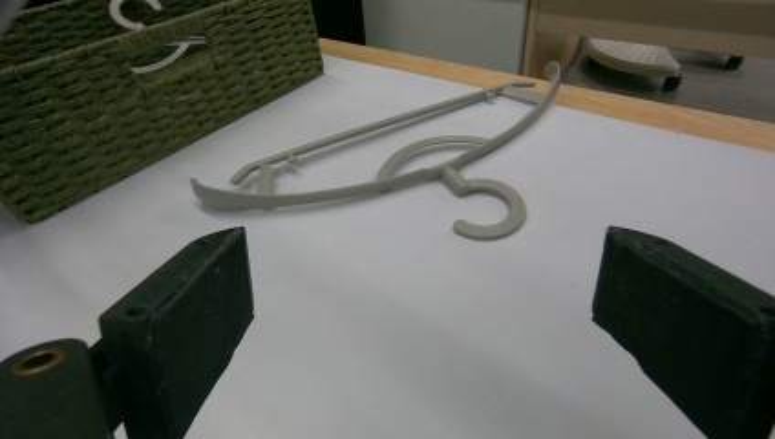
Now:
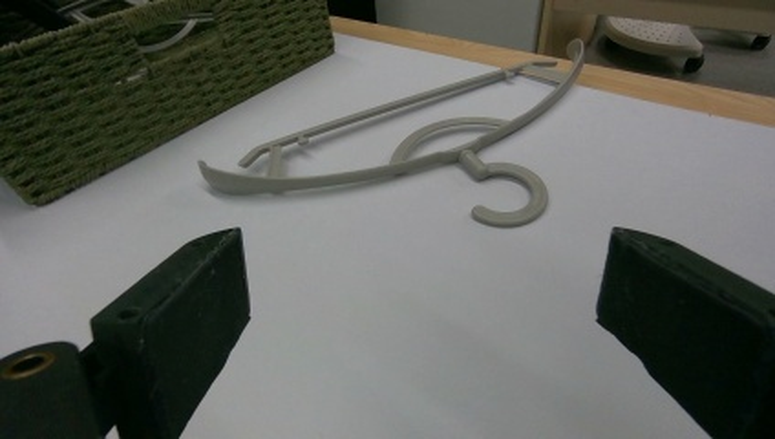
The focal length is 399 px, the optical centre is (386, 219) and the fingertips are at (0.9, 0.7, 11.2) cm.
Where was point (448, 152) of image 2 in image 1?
[432, 169]
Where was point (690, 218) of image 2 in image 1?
[658, 229]
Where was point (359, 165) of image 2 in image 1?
[346, 182]
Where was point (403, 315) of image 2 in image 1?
[389, 325]
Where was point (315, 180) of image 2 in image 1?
[304, 196]
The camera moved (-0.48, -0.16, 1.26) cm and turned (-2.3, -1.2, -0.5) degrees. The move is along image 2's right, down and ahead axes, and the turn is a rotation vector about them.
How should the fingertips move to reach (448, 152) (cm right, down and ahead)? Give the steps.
Same point in image 1: (432, 169)
Lens distortion: small
With the camera's turn undone = (432, 169) rotated by (2.3, 1.2, 0.5) degrees = (441, 153)
Disparity in x = 441 - 448 = -7 px, too small to triangulate
Depth by eye ≈ 32.9 cm
Right of the camera = (x - centre x) * depth / focal length = (448 - 386) * 32.9 / 399 = 5.1 cm
Down from the camera = (y - centre y) * depth / focal length = (152 - 219) * 32.9 / 399 = -5.5 cm
From the fingertips = (right, down, depth) - fingertips = (5.1, -5.5, 32.9) - (0.9, 0.7, 11.2) = (4.2, -6.2, 21.7) cm
Between the fingers? no
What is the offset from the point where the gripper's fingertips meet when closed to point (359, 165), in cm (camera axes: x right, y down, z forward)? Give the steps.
Same point in image 1: (346, 182)
Lens distortion: small
With the camera's turn undone = (346, 182) rotated by (2.3, 1.2, 0.5) degrees = (355, 166)
Disparity in x = 355 - 359 = -4 px, too small to triangulate
Depth by eye ≈ 34.8 cm
Right of the camera = (x - centre x) * depth / focal length = (359 - 386) * 34.8 / 399 = -2.4 cm
Down from the camera = (y - centre y) * depth / focal length = (165 - 219) * 34.8 / 399 = -4.7 cm
From the fingertips = (right, down, depth) - fingertips = (-2.4, -4.7, 34.8) - (0.9, 0.7, 11.2) = (-3.3, -5.4, 23.6) cm
Between the fingers? no
